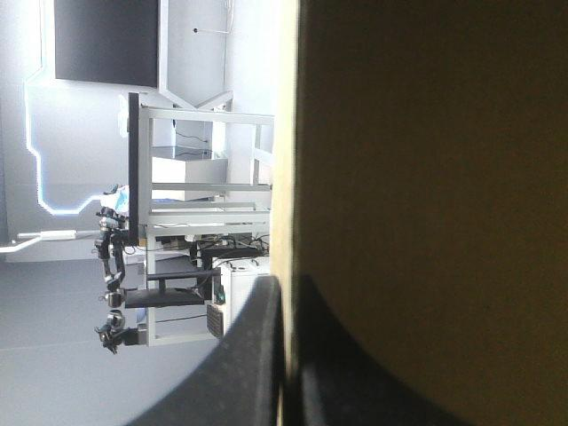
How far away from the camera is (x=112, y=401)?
297.8cm

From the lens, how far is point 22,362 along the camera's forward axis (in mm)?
3227

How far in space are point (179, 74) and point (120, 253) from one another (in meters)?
2.692

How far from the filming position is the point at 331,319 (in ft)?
0.298

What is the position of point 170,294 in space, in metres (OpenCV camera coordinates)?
(-0.561, 0.528, 2.254)

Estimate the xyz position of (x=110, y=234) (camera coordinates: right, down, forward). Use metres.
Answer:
(-0.919, 0.236, 2.387)

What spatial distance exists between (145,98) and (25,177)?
157.9 centimetres

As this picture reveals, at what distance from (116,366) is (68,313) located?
89.0cm

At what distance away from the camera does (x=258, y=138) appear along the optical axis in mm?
3284

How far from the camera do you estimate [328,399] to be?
2.52 inches

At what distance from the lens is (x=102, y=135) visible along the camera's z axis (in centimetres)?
481.8

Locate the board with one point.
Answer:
[426,177]

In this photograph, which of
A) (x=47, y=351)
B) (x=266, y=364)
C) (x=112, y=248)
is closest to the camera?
(x=266, y=364)

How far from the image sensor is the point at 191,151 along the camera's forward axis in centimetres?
505.8

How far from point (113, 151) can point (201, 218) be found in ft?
9.029

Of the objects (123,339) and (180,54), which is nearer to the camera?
(123,339)

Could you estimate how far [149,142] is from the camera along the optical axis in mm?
2185

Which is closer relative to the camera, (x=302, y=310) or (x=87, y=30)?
(x=302, y=310)
